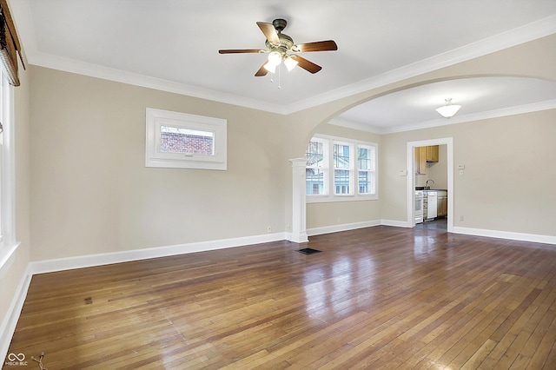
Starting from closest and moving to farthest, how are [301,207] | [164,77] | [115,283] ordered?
[115,283], [164,77], [301,207]

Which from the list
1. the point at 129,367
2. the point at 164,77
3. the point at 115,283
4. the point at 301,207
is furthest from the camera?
the point at 301,207

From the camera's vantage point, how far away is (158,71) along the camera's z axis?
12.7 ft

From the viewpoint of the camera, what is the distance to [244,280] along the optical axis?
327 cm

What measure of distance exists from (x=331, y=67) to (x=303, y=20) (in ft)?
3.73

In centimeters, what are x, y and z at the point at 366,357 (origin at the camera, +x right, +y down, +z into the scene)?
(58, 113, 179)

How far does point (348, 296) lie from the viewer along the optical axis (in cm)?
279

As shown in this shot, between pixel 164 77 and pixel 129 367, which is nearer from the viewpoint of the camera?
pixel 129 367

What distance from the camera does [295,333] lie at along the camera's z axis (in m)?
2.07

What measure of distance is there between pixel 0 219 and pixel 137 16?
7.06ft

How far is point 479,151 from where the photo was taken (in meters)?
6.19

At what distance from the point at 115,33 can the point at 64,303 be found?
276 centimetres

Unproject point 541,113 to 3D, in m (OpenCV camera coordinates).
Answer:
(5.21, -1.42, 5.41)

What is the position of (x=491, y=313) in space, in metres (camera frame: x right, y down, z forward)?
(1.90, 1.14, 2.43)

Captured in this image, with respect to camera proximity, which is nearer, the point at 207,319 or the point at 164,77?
the point at 207,319

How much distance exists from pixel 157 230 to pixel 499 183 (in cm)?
690

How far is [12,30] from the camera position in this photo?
1.96 meters

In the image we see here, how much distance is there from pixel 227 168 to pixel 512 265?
15.1 ft

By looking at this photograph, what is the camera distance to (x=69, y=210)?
3.55m

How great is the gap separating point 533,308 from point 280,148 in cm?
435

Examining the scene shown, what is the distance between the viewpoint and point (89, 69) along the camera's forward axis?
3.67 metres

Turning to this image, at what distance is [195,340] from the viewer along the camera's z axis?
1996mm
